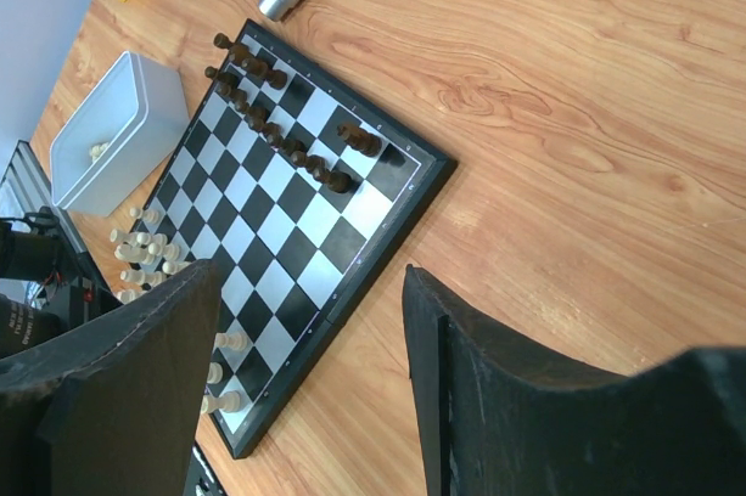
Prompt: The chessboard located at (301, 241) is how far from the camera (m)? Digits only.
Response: 0.405

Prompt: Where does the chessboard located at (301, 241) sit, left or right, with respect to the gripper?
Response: left

